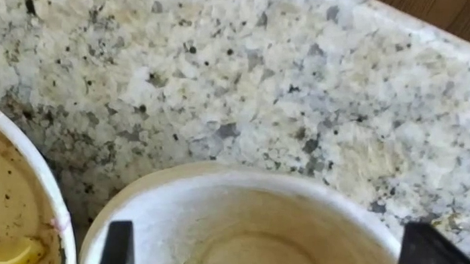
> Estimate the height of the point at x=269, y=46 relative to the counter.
about 0.0 cm
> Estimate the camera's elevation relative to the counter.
about 28.3 cm
